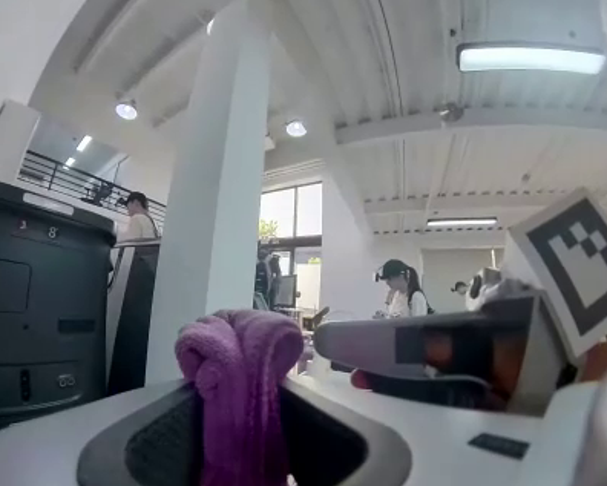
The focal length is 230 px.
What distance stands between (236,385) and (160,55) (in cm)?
509.5

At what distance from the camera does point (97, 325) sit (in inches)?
18.31

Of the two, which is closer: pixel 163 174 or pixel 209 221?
pixel 209 221

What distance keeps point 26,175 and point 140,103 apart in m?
2.803

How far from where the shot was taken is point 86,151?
3.630 metres

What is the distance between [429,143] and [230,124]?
2600mm

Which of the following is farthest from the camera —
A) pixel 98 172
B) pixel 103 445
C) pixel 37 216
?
pixel 98 172

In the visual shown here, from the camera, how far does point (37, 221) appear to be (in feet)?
1.046

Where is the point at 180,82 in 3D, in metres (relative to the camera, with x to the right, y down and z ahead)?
(-2.098, -3.138, 3.526)

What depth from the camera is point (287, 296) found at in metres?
3.022

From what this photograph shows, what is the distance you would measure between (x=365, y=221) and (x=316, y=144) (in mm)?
2454

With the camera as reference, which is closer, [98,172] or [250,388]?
[250,388]

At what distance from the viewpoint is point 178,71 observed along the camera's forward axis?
10.774ft

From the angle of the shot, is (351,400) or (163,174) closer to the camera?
(351,400)

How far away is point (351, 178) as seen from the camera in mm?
2982

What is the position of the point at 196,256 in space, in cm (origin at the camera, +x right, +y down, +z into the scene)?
(-26.5, 3.2, 53.9)

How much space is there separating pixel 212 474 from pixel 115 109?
6246 mm

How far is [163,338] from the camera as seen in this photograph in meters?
0.523

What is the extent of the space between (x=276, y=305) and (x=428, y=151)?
8.678ft

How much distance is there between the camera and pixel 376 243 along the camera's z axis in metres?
5.509

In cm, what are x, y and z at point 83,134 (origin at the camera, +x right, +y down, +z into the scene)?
(-461.4, -264.1, 343.0)

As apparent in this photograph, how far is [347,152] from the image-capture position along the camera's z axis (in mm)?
2607

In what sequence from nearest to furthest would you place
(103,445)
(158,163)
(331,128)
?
(103,445), (331,128), (158,163)
